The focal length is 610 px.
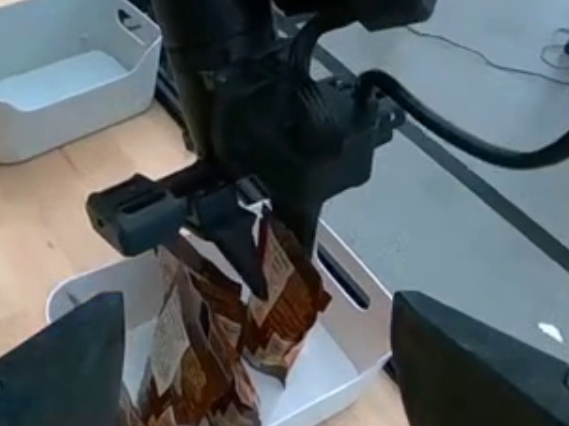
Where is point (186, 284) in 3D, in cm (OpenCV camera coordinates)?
(-5.4, 3.9, 32.7)

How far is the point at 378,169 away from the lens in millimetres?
1876

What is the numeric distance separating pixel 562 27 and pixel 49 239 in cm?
257.4

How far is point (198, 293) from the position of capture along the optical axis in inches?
12.64

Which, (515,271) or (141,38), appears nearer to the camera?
(141,38)

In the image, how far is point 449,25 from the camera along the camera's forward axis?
249.9 cm

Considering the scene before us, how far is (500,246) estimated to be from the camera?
173.6 centimetres

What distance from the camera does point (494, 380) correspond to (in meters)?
0.08

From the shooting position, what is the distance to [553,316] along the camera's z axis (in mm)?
1595

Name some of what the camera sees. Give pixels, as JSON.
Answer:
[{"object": "tray", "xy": [303, 402]}]

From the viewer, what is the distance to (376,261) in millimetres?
1634

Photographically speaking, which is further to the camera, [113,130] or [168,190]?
[113,130]

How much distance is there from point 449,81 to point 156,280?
6.550ft

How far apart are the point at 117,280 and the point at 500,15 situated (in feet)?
8.34

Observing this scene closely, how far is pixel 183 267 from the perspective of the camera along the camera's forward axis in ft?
1.10

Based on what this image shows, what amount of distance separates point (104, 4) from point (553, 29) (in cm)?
235.4

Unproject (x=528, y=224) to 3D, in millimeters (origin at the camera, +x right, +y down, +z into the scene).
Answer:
(669, 31, 1804)

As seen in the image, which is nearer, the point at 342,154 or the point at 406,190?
the point at 342,154
